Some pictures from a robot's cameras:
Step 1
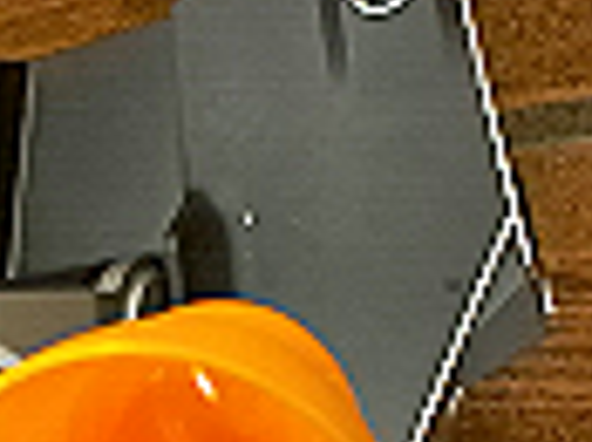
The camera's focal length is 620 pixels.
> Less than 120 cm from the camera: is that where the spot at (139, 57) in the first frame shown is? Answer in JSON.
{"value": true}
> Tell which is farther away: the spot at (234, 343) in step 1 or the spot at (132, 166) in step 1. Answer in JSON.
{"value": "spot at (132, 166) in step 1"}
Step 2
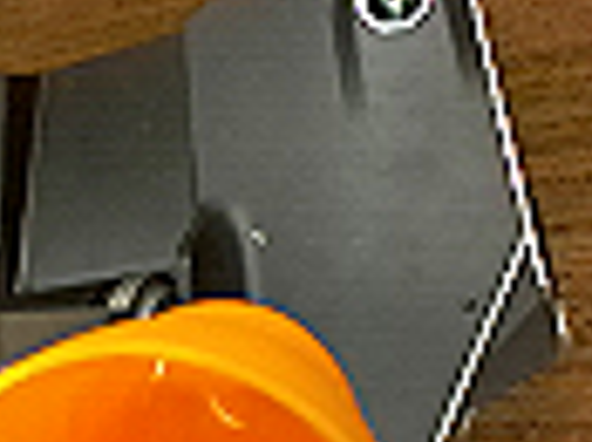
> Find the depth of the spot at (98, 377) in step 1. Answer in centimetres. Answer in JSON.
{"value_cm": 13.4}
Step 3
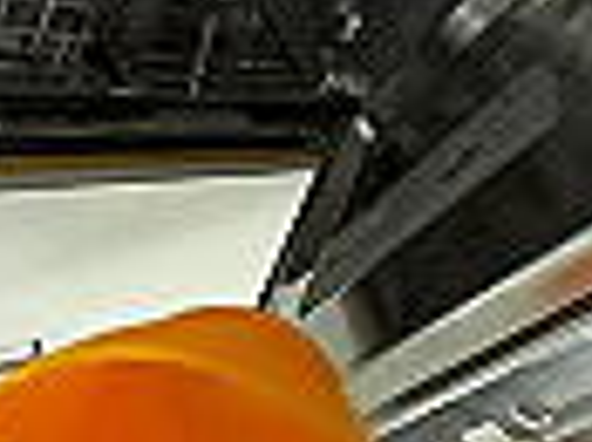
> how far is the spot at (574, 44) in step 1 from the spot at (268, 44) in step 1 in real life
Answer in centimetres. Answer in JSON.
{"value_cm": 35.7}
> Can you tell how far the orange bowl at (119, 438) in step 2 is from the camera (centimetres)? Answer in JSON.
{"value_cm": 15.0}
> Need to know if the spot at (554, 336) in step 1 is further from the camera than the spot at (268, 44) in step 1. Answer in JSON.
{"value": true}
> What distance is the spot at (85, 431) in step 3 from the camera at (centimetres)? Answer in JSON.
{"value_cm": 13.7}
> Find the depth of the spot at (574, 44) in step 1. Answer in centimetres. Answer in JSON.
{"value_cm": 64.8}
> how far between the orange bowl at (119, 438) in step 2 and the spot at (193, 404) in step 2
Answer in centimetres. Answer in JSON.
{"value_cm": 2.1}
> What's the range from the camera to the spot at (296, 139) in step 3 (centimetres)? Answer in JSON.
{"value_cm": 77.6}
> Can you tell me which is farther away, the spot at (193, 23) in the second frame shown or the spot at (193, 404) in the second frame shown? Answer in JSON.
{"value": "spot at (193, 23) in the second frame shown"}
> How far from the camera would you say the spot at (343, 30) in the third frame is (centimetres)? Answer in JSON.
{"value_cm": 79.3}
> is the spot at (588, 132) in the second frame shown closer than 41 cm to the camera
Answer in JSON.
{"value": false}
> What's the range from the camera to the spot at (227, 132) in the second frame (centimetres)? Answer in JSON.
{"value_cm": 47.8}
